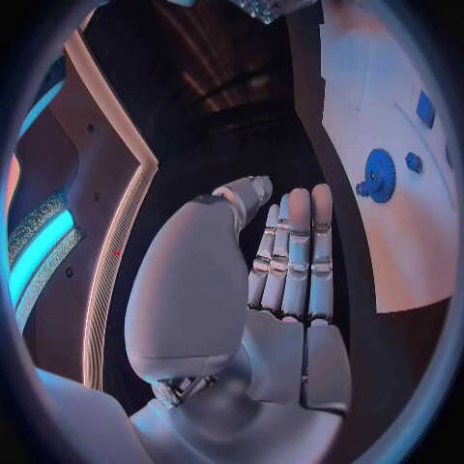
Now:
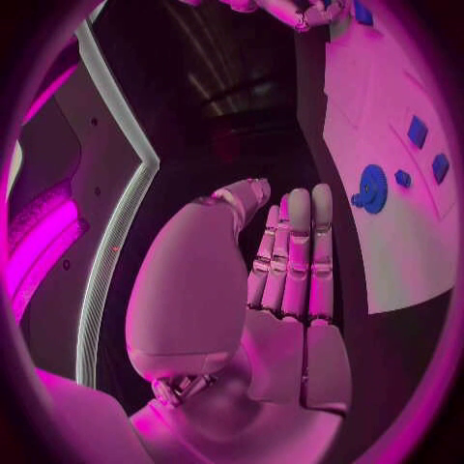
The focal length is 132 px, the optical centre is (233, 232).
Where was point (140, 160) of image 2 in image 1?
[138, 163]
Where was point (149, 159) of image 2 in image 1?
[147, 161]
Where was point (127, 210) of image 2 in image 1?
[127, 213]
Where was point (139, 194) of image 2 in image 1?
[139, 197]
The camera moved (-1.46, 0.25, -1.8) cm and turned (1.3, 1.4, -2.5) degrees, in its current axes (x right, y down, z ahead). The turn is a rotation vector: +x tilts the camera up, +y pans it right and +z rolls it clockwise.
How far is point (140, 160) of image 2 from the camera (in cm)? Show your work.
Match in image 1: (138, 163)
Lens distortion: too large to triangulate
Depth by eye ≈ 114.2 cm
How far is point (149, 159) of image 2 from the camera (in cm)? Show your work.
Match in image 1: (147, 161)
Lens distortion: too large to triangulate
Depth by eye ≈ 119.3 cm
